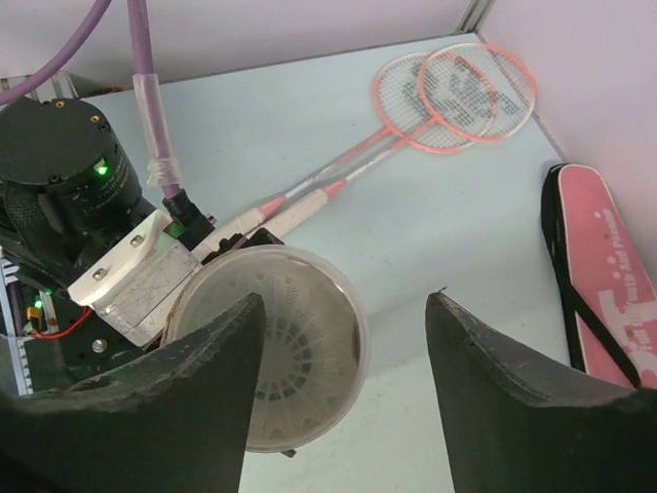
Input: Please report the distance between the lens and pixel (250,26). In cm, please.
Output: around 68.1 centimeters
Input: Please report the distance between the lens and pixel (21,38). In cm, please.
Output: around 57.0 centimeters
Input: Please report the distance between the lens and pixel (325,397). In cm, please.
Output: around 15.2 centimeters
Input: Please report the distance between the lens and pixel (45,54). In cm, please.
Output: around 60.2 centimeters
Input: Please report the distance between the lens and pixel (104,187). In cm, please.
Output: around 23.3 centimeters
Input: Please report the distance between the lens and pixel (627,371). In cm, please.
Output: around 59.7 centimeters
